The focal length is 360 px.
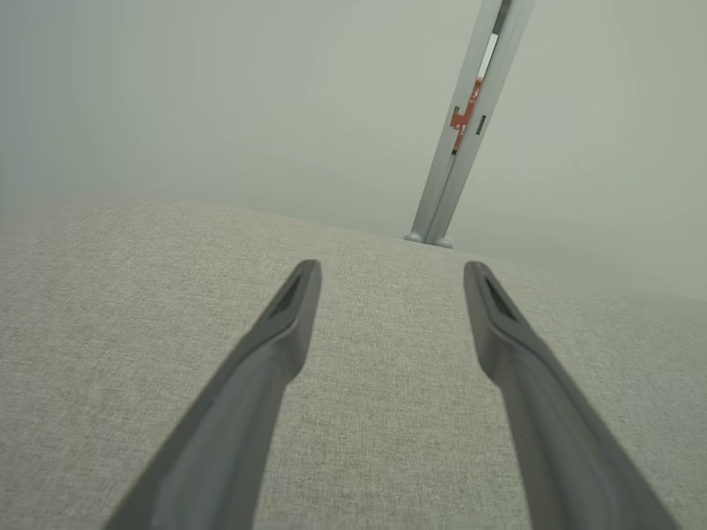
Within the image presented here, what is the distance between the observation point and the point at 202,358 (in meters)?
0.234

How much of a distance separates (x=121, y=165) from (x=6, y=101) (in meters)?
0.216

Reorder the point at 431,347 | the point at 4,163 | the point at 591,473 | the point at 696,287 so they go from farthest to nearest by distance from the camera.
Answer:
1. the point at 696,287
2. the point at 4,163
3. the point at 431,347
4. the point at 591,473

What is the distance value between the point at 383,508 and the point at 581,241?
784 millimetres

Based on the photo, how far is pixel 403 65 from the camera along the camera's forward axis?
0.594 meters

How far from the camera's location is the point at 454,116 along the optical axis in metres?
0.635

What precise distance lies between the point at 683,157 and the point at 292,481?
0.906 metres

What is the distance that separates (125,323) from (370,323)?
0.554 feet

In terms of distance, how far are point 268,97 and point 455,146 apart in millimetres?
353

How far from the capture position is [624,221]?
0.730 meters

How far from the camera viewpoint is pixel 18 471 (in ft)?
0.553

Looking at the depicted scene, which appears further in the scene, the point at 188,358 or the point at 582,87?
the point at 582,87

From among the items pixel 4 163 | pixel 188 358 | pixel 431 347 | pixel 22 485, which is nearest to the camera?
pixel 22 485

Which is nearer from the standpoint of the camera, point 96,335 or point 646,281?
point 96,335

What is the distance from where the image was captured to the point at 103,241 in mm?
328

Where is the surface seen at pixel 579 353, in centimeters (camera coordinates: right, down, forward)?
(19.9, 7.8, 30.0)

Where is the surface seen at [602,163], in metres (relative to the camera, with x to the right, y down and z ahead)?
(0.502, -0.205, 0.666)

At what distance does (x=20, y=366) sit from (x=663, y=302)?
65.7 cm

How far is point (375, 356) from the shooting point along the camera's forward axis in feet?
0.847

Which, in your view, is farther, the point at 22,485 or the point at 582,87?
the point at 582,87

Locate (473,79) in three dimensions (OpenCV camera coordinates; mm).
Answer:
(214, -328, 601)

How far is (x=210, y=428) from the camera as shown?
0.059 metres

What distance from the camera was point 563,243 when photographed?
0.763 metres
